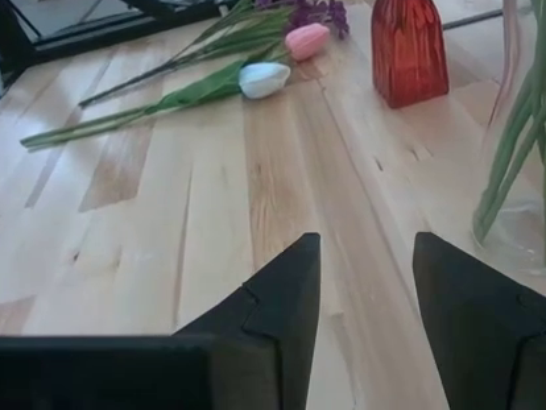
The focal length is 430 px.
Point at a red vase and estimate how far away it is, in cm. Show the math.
Pixel: (412, 32)
Opposite edges: (371, 30), (441, 21)
Apparent size = sqrt((441 - 371)**2 + (30 - 21)**2) = 71 px
Physical size ~ 5.4 cm
Distance = focal length * physical size / apparent size = 430 * 5.4 / 71 = 32.7 cm
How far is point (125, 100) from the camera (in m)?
0.466
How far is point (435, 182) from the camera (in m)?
0.274
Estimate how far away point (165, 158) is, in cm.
35.8
